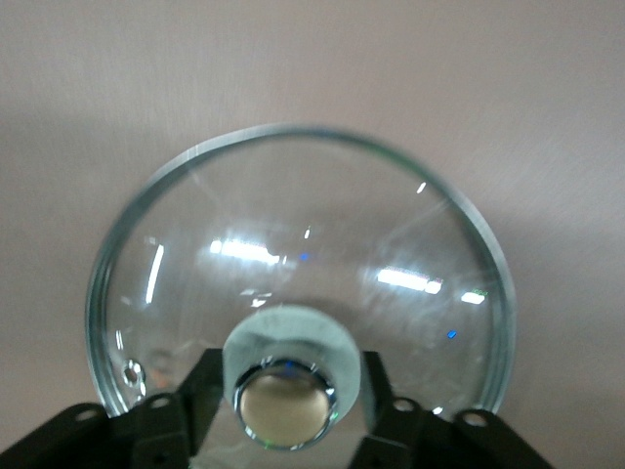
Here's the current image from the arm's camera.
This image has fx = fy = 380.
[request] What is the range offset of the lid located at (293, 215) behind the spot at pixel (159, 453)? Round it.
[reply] 12cm
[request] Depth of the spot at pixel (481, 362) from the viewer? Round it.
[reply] 22cm
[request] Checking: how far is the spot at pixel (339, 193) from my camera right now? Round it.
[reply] 21cm
